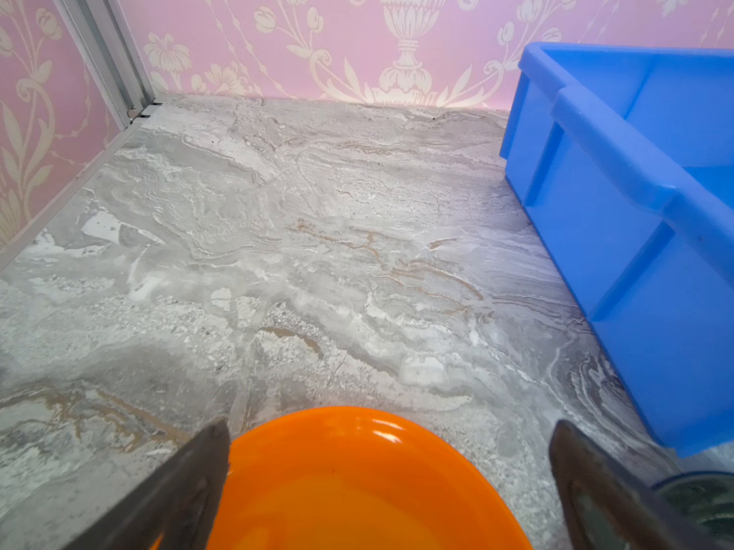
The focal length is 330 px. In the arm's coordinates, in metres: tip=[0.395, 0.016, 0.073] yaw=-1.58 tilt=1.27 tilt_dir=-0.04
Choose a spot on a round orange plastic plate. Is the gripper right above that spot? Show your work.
Round orange plastic plate: pixel (355, 486)
Where the gripper would land: (379, 485)
Gap right in the image: about -0.010 m
Gap up in the image: about 0.000 m
Image right, in the arm's axes = (cos(yaw), sin(yaw)) = (cos(-1.58), sin(-1.58)) = (-0.009, -1.000)
Image up, in the arm's axes = (-sin(yaw), cos(yaw)) = (1.000, -0.009)
Move = gap right * image right + gap up * image up = -0.010 * (-0.009, -1.000) + 0.000 * (1.000, -0.009) = (0.000, 0.010) m
Target = tip + move = (0.395, 0.016) + (0.000, 0.010) = (0.395, 0.026) m
Distance to move = sqrt(0.000^2 + 0.010^2) = 0.010 m
Lined up (within 0.02 m)? 0.010 < 0.02, so yes
